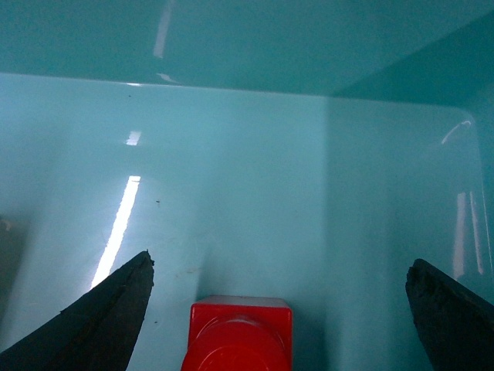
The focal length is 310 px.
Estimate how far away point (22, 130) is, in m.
0.15
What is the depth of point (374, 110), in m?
0.15
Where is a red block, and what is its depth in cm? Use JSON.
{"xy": [240, 332], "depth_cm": 7.6}
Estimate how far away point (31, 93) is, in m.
0.16
